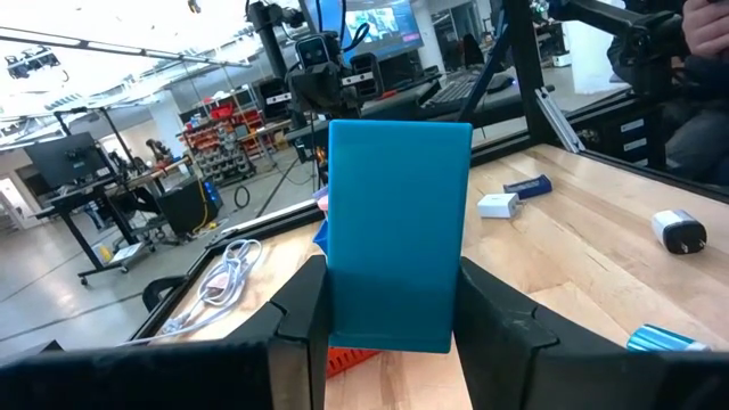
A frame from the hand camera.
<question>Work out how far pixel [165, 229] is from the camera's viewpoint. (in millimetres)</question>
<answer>~4186 millimetres</answer>
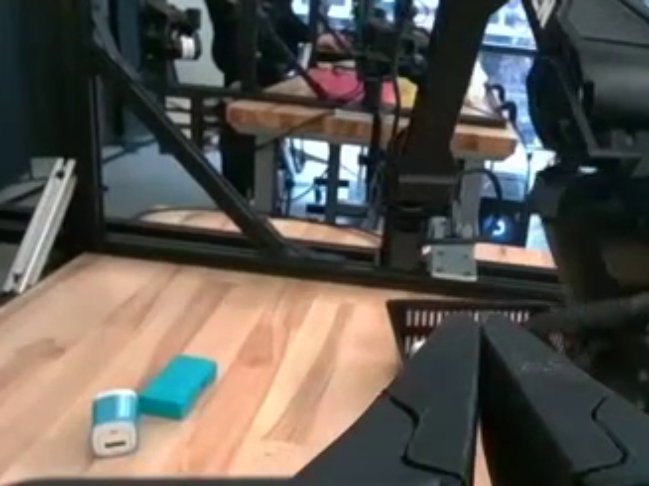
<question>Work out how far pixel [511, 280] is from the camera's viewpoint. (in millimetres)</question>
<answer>~715 millimetres</answer>
